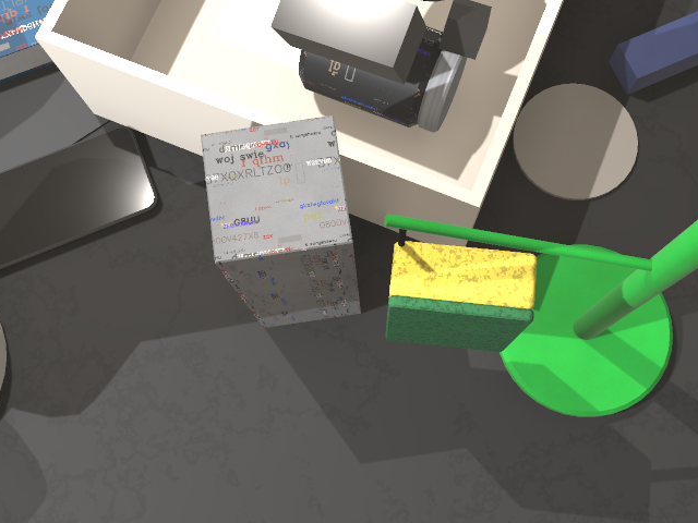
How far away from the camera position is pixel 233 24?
68.8 centimetres

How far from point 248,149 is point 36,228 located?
261mm

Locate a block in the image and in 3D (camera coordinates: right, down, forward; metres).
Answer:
(465, 27), at (0.077, -0.155, 0.586)

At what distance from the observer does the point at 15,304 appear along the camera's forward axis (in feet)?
2.118

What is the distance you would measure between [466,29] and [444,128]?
0.092m

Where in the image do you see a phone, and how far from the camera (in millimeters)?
(51, 202), 652 millimeters

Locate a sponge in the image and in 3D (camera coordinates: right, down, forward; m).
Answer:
[459,295], at (0.054, 0.017, 0.435)

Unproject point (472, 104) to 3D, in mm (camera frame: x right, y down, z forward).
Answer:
(93, -119, 665)

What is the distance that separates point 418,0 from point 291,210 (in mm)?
308

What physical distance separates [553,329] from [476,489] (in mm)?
122

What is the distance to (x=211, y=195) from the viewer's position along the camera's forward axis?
1.488 ft

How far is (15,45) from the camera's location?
65.7cm

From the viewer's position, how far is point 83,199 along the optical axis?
65.2 cm

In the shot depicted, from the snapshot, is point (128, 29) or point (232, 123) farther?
point (128, 29)

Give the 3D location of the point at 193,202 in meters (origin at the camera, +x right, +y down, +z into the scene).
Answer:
(-0.116, -0.044, 0.660)

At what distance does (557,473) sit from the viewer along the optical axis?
604 millimetres

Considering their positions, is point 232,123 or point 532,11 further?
point 532,11

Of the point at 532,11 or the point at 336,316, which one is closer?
the point at 336,316

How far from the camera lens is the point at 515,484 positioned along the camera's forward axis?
60.3cm

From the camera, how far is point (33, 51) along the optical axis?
66.8 cm
